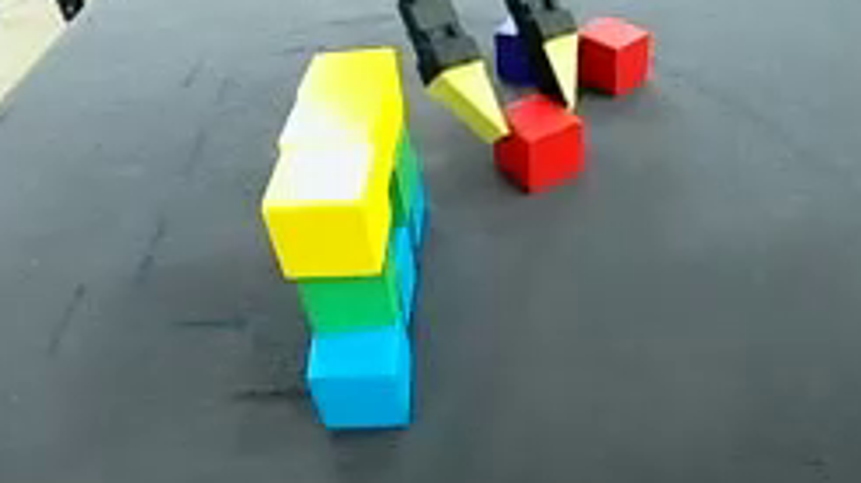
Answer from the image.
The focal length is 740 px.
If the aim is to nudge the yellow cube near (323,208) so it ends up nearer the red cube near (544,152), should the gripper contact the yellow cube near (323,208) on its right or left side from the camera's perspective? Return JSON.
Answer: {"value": "left"}
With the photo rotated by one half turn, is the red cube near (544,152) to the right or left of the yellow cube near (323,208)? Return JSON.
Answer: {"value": "left"}
